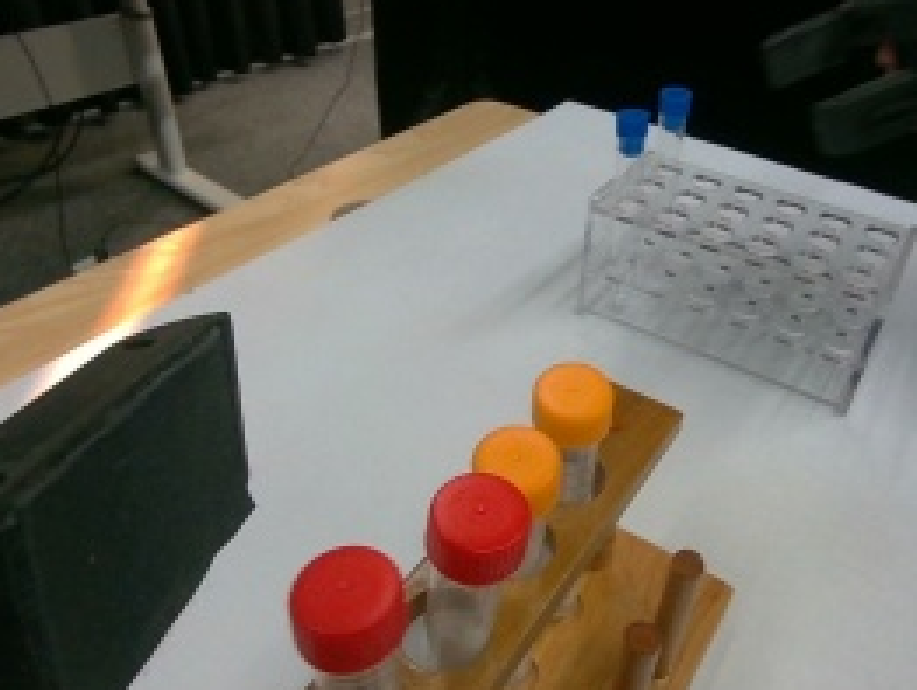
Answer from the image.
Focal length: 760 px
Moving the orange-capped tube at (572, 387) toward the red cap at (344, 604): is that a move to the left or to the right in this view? left
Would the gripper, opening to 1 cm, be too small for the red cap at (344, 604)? yes
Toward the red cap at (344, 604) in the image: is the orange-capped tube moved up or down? down
